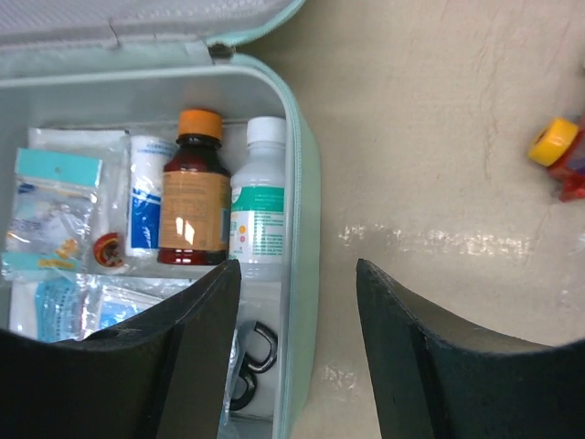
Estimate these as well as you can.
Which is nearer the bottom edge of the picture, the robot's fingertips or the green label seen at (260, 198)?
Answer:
the robot's fingertips
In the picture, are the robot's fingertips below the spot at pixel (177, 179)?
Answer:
yes
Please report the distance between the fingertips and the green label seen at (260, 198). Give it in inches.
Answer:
2.7
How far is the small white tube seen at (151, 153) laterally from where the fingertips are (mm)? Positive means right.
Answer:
-98
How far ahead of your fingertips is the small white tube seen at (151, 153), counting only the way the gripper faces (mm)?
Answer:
109
